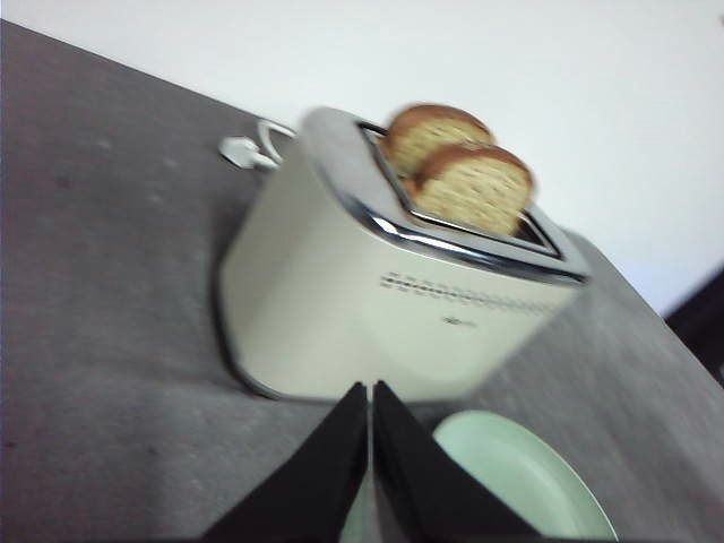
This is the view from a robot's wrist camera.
Prompt: To slide the plate at 503,455 toward the centre of the photo, which side of it should I push, right or left?
Response: right

Prompt: If this photo were printed on thin paper and viewed from the printed side, on which side would the plate at 503,455 be: right or left?
Response: right

